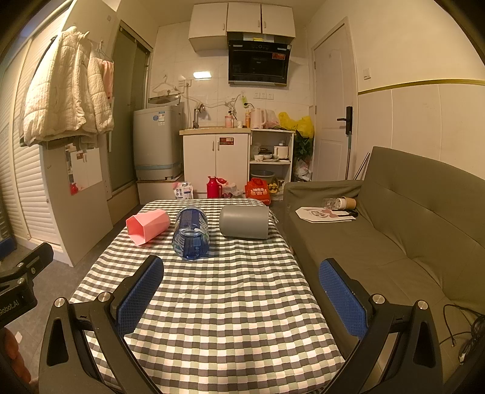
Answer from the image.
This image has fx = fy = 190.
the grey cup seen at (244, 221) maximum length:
10.1 cm
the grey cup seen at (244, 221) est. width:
7.0 cm
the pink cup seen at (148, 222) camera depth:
35.5 cm
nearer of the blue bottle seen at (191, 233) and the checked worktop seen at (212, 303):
the checked worktop
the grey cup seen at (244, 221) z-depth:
37.7 cm
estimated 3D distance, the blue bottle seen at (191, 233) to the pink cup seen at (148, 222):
11.5 cm
